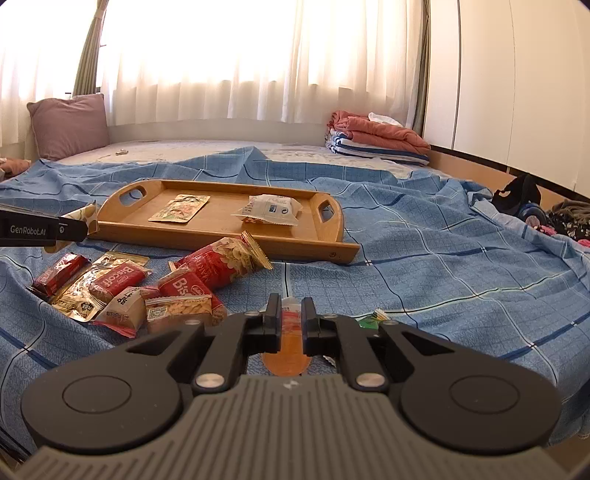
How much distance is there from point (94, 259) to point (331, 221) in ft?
1.04

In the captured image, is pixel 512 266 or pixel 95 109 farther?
pixel 95 109

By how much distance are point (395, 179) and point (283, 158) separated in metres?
0.53

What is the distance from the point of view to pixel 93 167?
0.76 meters

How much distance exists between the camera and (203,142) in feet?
4.99

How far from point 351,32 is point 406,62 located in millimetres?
435

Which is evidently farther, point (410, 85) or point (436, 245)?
point (410, 85)

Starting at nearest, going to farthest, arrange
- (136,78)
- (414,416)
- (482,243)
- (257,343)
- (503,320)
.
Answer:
(414,416) < (257,343) < (503,320) < (482,243) < (136,78)

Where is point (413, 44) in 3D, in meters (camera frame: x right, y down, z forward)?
(0.863, -1.348, 1.463)

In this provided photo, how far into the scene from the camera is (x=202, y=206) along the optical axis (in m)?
0.45

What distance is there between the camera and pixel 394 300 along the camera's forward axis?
0.826 feet

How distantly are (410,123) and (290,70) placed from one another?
89.8 centimetres

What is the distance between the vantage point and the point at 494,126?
896mm

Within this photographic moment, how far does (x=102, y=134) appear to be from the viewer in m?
1.45

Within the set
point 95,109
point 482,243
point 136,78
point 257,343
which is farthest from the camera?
point 136,78

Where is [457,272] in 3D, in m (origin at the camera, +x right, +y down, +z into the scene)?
(0.221, 0.049, 0.319)

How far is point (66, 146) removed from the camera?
1.12m

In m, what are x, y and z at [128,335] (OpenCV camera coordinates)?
(-0.116, 0.071, 0.163)

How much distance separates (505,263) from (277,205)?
0.38m

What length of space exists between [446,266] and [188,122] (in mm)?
1747

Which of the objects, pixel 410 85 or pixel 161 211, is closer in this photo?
pixel 161 211

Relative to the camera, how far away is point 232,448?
37mm

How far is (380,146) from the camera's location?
1365 mm
